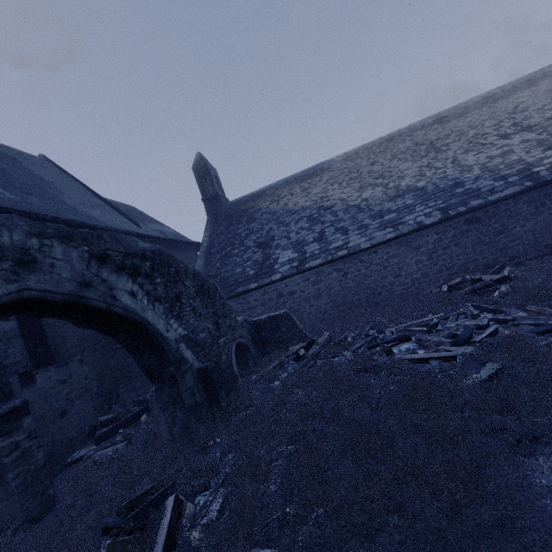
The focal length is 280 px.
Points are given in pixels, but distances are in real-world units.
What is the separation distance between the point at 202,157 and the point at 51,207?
1114 centimetres

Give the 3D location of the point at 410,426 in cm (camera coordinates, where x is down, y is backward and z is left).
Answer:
(197, -362, -177)

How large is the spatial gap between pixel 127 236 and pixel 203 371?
337cm

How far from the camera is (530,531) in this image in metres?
2.12

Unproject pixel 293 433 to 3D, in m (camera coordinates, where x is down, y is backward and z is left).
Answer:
(2.68, -4.70, -0.30)

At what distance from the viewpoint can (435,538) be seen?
2340 millimetres

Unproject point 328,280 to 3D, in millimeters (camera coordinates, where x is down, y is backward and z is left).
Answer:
(207, -12062, -2281)

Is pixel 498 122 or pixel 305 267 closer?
pixel 305 267

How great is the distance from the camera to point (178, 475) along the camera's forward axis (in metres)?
4.52

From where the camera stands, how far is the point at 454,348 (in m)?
5.72

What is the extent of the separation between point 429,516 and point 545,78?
75.5 feet

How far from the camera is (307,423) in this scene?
466 centimetres

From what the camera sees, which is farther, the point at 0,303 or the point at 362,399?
the point at 362,399

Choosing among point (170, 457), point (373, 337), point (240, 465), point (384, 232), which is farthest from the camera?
point (384, 232)

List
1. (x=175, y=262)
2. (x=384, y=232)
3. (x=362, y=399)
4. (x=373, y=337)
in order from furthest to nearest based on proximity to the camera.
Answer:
(x=384, y=232) > (x=373, y=337) > (x=175, y=262) > (x=362, y=399)

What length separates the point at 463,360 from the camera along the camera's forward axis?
16.2 ft

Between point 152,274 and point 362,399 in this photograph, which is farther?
point 152,274

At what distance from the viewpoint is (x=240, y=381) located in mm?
7652

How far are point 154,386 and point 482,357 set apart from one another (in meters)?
6.29

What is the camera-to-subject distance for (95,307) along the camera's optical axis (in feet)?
15.0

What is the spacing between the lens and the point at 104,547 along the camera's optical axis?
312 cm

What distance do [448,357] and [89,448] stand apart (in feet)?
30.5

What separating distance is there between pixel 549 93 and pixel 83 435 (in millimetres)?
24926
